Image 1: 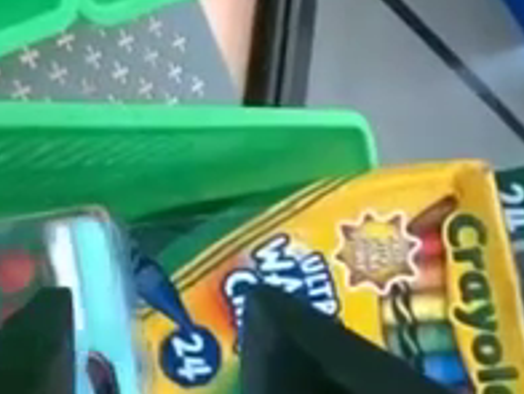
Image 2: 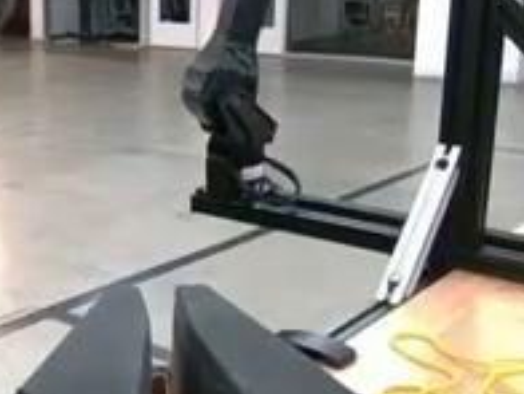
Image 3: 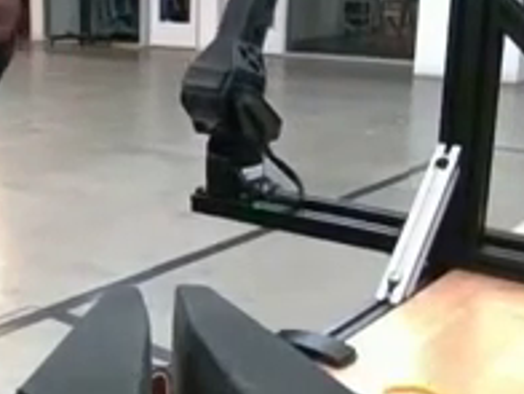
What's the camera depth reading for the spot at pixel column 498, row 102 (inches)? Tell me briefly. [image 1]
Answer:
It's about 120.1 inches away.
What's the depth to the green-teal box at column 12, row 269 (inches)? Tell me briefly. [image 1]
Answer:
Depth: 5.2 inches.
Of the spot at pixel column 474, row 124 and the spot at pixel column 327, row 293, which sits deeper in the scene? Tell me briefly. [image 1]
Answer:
The spot at pixel column 474, row 124, I'd say.
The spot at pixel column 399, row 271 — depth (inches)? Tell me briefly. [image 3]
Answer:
29.5 inches or so.
